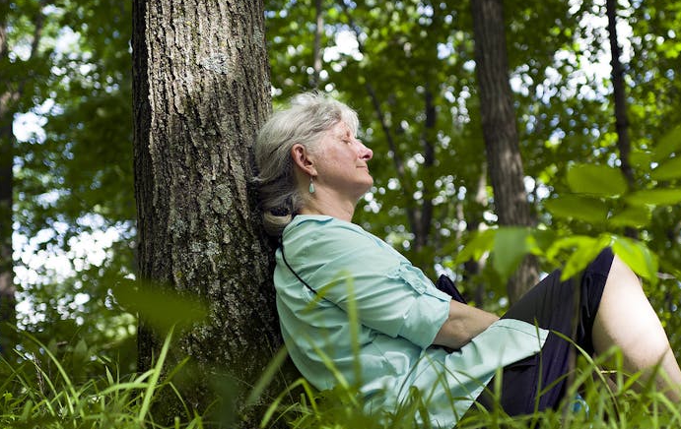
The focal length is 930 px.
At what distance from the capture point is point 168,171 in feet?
10.1

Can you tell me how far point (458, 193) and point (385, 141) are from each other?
1.47m

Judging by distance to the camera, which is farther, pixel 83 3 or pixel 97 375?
pixel 83 3

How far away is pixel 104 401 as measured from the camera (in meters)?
2.45

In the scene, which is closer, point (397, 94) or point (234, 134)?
point (234, 134)

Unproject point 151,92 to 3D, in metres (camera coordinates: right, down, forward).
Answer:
(-0.63, -0.41, 3.15)

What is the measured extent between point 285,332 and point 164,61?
101cm

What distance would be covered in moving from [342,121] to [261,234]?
1.97 feet

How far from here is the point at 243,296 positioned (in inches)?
118

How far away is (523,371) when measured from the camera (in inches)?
111

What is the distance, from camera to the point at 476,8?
703 cm

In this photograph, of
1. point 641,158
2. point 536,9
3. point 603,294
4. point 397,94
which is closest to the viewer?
point 641,158

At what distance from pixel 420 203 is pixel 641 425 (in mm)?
9282

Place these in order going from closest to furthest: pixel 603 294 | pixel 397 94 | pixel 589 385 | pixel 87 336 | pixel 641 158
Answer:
pixel 641 158, pixel 589 385, pixel 603 294, pixel 87 336, pixel 397 94

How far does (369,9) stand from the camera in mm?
12088

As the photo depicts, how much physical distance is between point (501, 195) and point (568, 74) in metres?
6.99

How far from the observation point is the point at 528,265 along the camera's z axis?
6670 mm

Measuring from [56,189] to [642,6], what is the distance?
1090cm

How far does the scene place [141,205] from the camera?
313 cm

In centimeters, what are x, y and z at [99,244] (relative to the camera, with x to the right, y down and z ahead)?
(-356, 45, 1382)

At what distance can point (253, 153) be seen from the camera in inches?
125

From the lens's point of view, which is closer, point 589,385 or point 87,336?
point 589,385

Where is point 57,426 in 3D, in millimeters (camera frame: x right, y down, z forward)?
(-682, 513, 2259)
